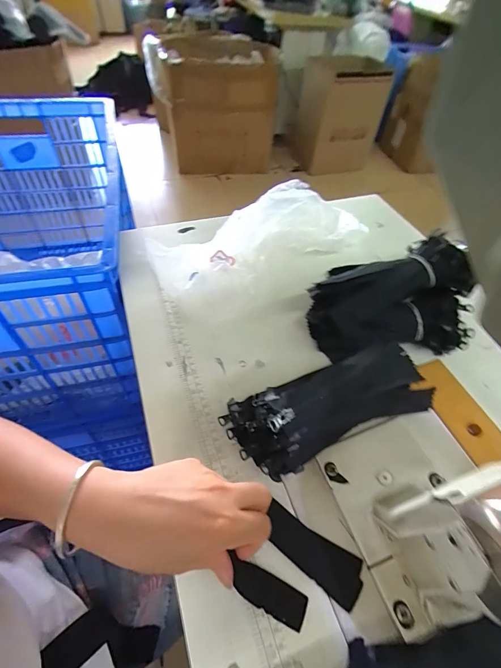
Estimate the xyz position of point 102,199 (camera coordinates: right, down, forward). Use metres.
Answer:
(-0.441, -0.401, 0.980)

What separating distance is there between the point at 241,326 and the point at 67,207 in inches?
33.26

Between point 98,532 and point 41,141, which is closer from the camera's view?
point 98,532

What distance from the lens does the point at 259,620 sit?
0.259 metres

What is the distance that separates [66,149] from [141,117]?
1.731 m

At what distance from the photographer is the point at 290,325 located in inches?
17.97

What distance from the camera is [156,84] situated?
174.7 cm

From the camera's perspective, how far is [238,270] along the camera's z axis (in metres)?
0.475

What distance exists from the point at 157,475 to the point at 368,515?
0.623 feet

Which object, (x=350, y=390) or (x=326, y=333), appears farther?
(x=326, y=333)

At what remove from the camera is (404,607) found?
25.4 cm

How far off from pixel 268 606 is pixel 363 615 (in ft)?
0.250

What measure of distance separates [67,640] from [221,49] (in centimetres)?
224.1

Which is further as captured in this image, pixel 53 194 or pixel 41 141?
pixel 53 194

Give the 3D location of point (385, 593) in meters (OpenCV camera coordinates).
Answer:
(0.107, 0.207, 0.262)

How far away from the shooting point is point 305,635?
0.836ft

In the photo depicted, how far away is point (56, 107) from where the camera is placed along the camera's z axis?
2.490 feet

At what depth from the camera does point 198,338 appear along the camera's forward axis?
43.4cm

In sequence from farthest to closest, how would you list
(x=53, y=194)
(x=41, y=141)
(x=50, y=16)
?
(x=50, y=16) → (x=53, y=194) → (x=41, y=141)

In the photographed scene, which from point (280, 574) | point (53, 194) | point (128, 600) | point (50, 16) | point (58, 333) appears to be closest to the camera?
point (280, 574)

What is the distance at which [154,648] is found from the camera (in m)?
0.391

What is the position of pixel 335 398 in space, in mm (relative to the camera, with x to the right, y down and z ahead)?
(81, 61, 311)

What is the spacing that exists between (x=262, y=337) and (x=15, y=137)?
2.692 ft
